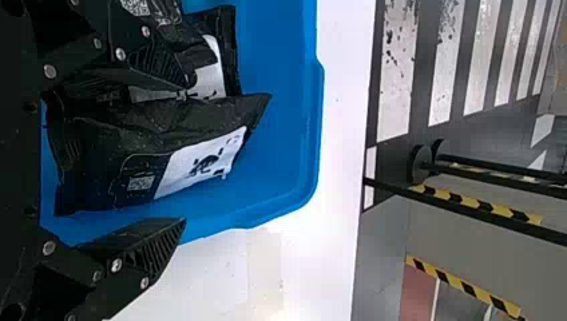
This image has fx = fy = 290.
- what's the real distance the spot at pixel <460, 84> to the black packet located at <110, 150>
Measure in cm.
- about 298.0cm
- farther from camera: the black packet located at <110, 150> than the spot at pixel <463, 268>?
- no
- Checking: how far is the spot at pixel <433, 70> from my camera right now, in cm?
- about 215.4cm
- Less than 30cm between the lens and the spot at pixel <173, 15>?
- yes
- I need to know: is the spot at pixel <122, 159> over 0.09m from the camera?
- yes
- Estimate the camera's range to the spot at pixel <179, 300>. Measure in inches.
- about 10.9in
